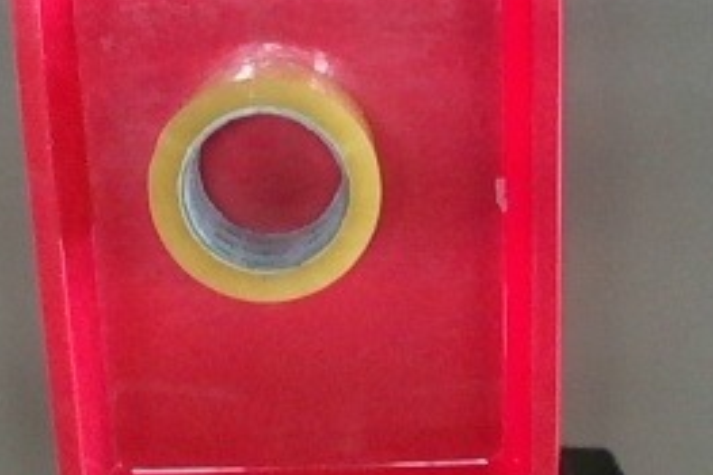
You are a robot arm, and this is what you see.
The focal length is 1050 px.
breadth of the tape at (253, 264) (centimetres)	11.4
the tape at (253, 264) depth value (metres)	0.525
